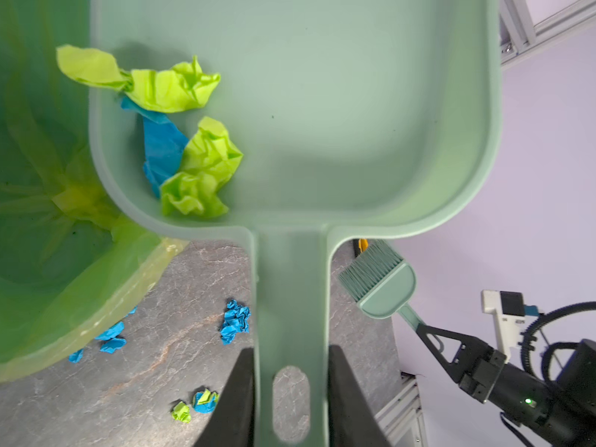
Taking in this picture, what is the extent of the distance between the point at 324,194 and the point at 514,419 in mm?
423

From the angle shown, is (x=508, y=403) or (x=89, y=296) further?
(x=508, y=403)

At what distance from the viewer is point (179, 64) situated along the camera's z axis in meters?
0.104

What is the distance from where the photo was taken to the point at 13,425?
245mm

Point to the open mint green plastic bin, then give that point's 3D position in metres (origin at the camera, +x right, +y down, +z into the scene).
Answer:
(1, 193), at (-0.313, -0.030, 0.248)

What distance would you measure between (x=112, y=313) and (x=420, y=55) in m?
0.170

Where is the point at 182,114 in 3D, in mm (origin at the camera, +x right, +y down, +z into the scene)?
(-52, -46, 110)

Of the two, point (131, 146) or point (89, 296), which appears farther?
point (89, 296)

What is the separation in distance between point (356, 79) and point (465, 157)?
5.2 cm

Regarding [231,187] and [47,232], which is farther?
[47,232]

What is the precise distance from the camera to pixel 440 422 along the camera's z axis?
72.9 cm

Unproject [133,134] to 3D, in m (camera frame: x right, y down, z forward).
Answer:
(-0.068, -0.034, 0.100)

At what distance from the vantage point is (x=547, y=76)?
0.558 metres

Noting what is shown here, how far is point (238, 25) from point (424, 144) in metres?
0.092

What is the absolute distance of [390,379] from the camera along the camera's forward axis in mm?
683

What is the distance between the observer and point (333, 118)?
0.108 meters

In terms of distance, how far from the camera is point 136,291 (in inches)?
4.67

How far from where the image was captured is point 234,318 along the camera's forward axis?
16.45 inches
